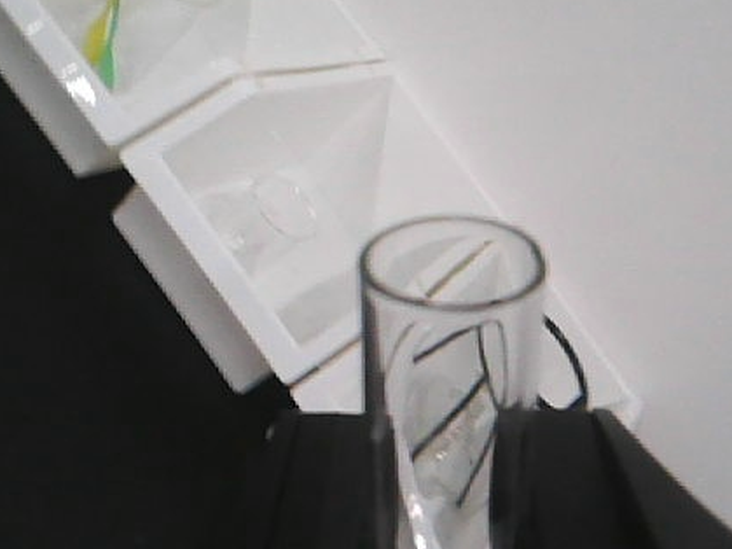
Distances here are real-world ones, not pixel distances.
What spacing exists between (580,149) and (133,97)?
297 millimetres

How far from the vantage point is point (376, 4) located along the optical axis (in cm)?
62.1

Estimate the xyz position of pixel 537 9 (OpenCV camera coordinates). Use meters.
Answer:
(0.115, -0.178, 0.570)

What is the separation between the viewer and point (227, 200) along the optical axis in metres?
0.578

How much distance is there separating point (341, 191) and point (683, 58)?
0.263 meters

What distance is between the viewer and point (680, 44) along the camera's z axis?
53.6cm

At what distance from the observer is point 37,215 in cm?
50.0

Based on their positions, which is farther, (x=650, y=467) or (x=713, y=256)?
(x=713, y=256)

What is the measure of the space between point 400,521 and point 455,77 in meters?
0.536

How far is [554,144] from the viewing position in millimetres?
590

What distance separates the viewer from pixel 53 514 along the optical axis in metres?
0.406

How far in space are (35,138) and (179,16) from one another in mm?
141

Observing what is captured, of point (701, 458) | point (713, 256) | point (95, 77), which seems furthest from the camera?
point (701, 458)

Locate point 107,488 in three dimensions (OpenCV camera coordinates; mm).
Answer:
(-122, 102, 431)

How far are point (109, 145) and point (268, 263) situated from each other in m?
0.162

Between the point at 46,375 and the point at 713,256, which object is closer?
the point at 46,375

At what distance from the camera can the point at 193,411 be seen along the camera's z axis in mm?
493

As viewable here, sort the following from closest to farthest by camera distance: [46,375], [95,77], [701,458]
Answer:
[46,375] → [95,77] → [701,458]

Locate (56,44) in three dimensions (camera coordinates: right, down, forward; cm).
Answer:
(-16.6, -12.4, 48.2)

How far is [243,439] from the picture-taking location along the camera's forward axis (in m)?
0.506

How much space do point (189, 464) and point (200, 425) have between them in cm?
2.5

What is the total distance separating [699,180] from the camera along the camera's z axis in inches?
21.77

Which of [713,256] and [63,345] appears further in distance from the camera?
[713,256]
